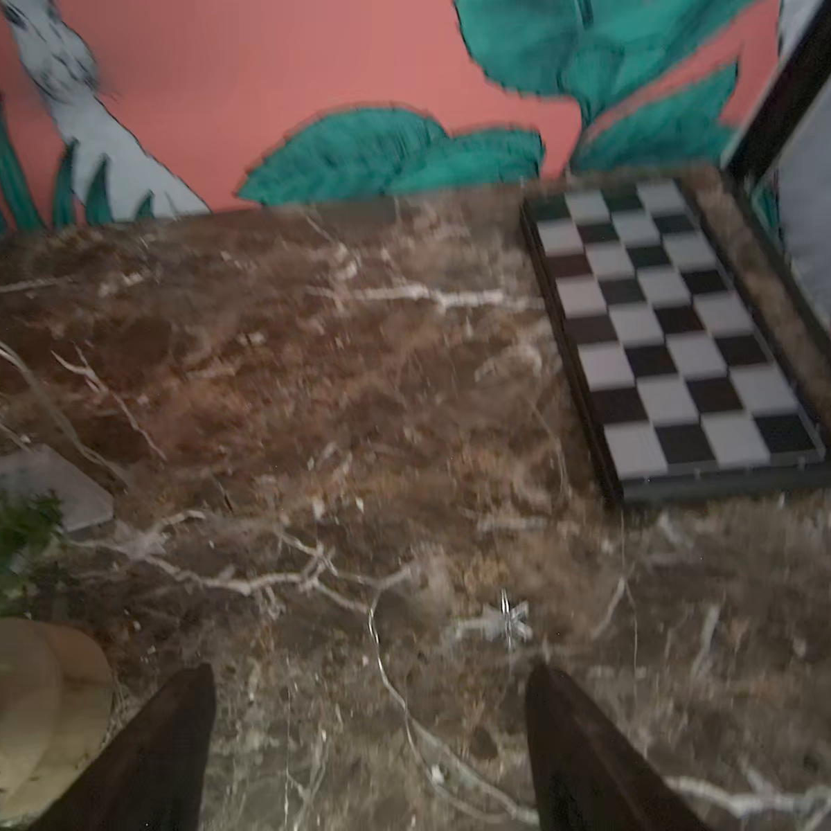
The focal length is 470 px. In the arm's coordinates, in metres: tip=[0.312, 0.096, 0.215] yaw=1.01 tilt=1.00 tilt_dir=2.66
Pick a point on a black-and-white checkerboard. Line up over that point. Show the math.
Black-and-white checkerboard: at (701, 425)
Spot straight below the gripper: (412, 713)
Gap right in the image ≈ 0.200 m
Gap up in the image ≈ 0.156 m
Image right, in the arm's axes = (cos(yaw), sin(yaw)) = (cos(1.01), sin(1.01)) = (0.532, 0.847)
Image up, in the arm's axes = (-sin(yaw), cos(yaw)) = (-0.847, 0.532)
Move = gap right × image right + gap up × image up = 0.200 × (0.532, 0.847) + 0.156 × (-0.847, 0.532) = (-0.026, 0.252) m
Target = tip + move = (0.312, 0.096) + (-0.026, 0.252) = (0.286, 0.348) m
Length of the move = √((-0.026)² + 0.252²) = 0.253 m
Already lined up (within 0.02 m)? 0.253 ≥ 0.02, so no
